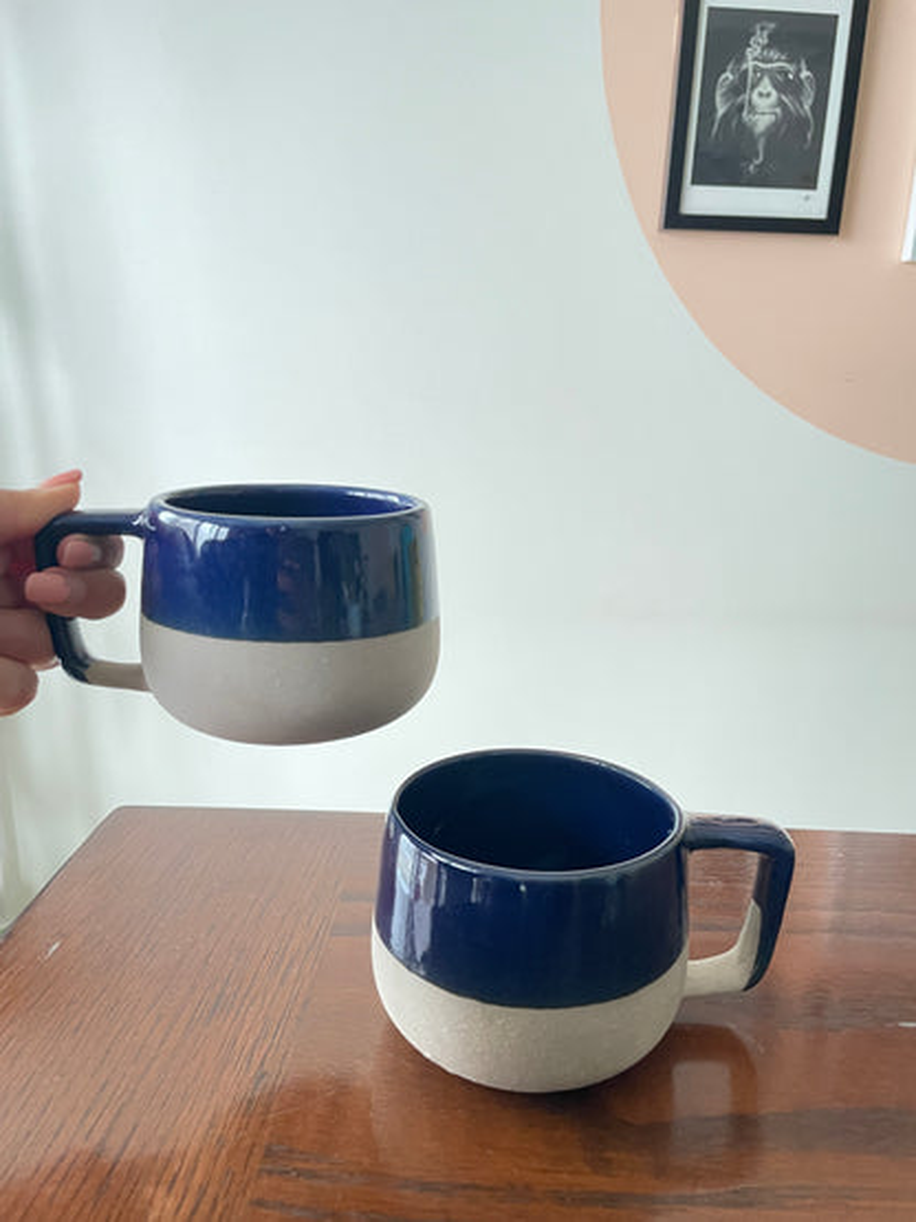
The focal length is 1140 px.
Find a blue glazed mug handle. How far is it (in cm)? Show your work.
Position in the image: (760, 903)
Endpoints: (734, 991), (751, 820)
Apparent span = √((751 − 734)² + (991 − 820)²) = 172 px
Real span ≈ 5.7 cm
Distance = focal length × real span ÷ apparent span = 1140 × 5.7 ÷ 172 = 37.8 cm
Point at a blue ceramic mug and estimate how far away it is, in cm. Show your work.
Position in the image: (553, 914)
Endpoints: (373, 932), (787, 892)
Apparent span = √((787 − 373)² + (932 − 892)²) = 416 px
Real span ≈ 12.3 cm
Distance = focal length × real span ÷ apparent span = 1140 × 12.3 ÷ 416 = 33.7 cm
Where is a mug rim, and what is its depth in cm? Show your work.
Position in the image: (540, 873)
Endpoints: (388, 811), (685, 826)
Apparent span = √((685 − 388)² + (826 − 811)²) = 297 px
Real span ≈ 8.5 cm
Distance = focal length × real span ÷ apparent span = 1140 × 8.5 ÷ 297 = 32.6 cm
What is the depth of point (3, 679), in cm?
44.3
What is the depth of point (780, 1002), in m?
0.405
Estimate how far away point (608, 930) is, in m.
0.327
